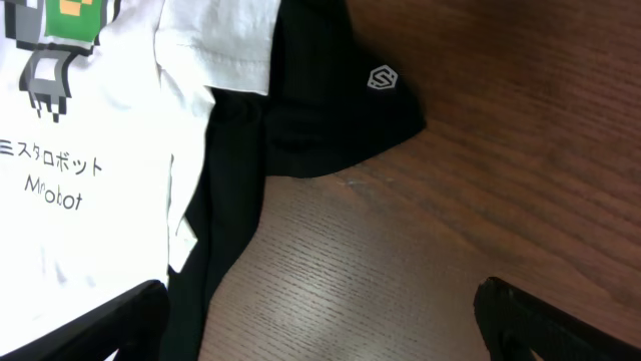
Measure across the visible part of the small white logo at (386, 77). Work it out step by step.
Physical size ~ 1.7 cm
Edges: (370, 77), (397, 77)
Size in the image = 397 - 370 = 27 px
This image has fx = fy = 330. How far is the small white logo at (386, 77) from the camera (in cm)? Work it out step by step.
Depth = focal length * physical size / size in the image = 330 * 1.7 / 27 = 20.8 cm
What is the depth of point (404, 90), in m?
0.204
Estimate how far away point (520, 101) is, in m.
0.203
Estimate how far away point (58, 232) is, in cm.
25.2
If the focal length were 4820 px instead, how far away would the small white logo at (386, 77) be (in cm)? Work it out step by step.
Depth = focal length * physical size / size in the image = 4820 * 1.7 / 27 = 303.5 cm
